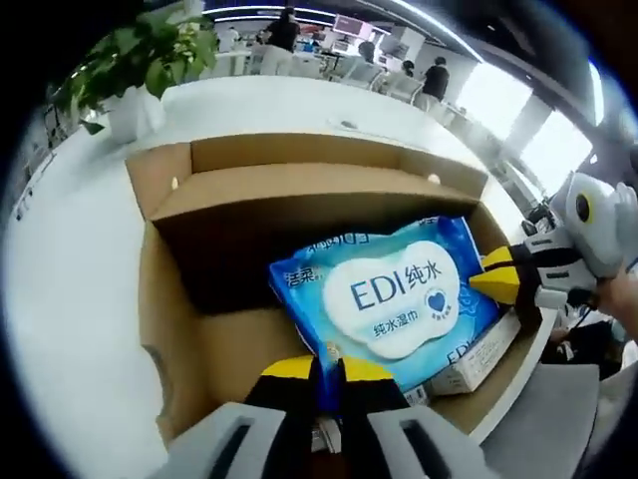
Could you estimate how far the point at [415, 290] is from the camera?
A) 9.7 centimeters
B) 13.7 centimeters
B) 13.7 centimeters
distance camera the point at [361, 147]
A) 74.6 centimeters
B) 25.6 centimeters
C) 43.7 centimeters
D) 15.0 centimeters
B) 25.6 centimeters
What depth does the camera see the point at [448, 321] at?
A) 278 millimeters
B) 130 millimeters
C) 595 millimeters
B) 130 millimeters
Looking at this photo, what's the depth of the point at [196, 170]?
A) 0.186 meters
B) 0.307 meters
A) 0.186 meters
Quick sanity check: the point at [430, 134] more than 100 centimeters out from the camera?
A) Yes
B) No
B) No
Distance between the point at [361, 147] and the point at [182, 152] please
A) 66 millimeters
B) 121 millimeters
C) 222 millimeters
C) 222 millimeters
